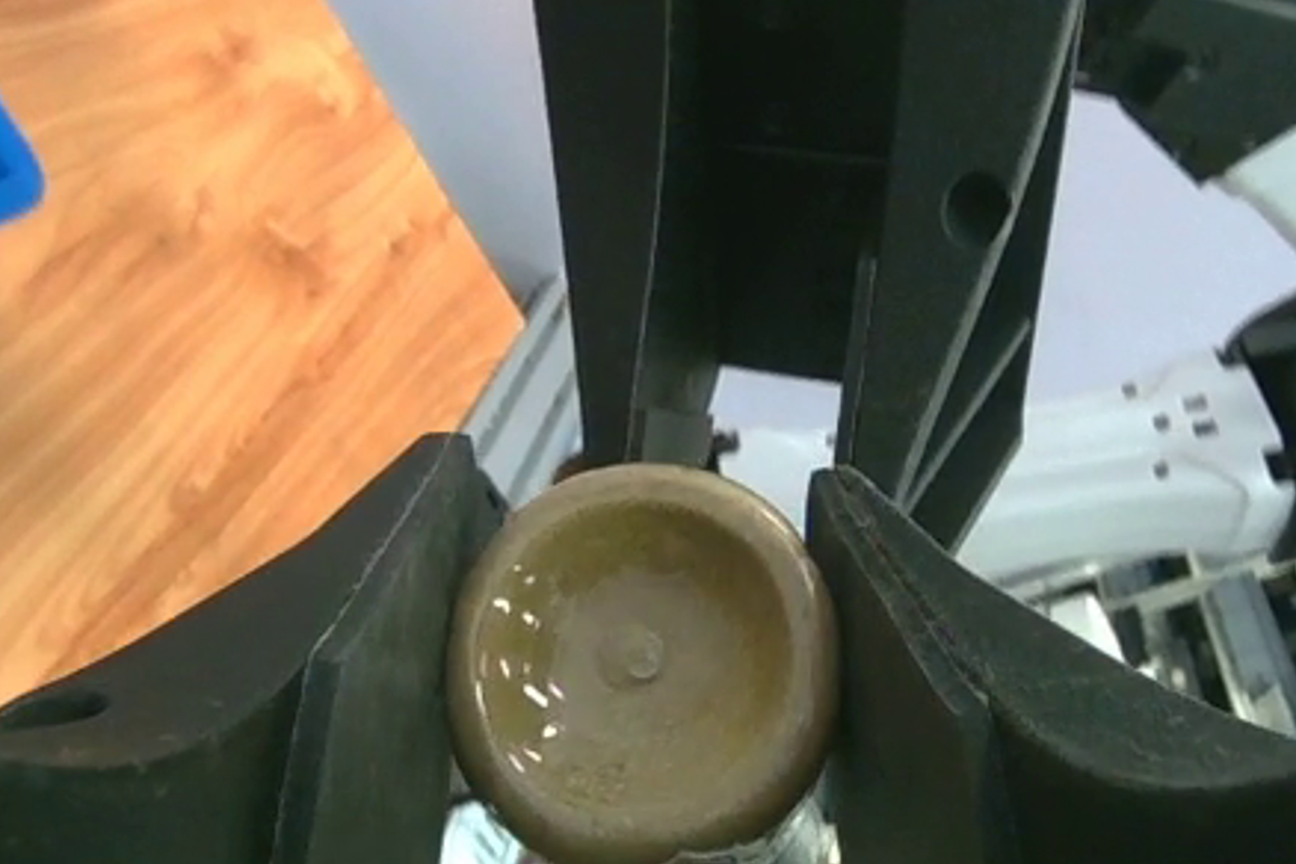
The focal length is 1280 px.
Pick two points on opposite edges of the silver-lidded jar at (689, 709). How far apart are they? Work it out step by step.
True size ~ 2.3 cm
Endpoints: (451, 713), (835, 708)
Size in pixels = sqrt((835 - 451)**2 + (713 - 708)**2) = 384 px
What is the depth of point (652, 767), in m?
0.109
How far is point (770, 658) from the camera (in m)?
0.087
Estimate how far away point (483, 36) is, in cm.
73.6
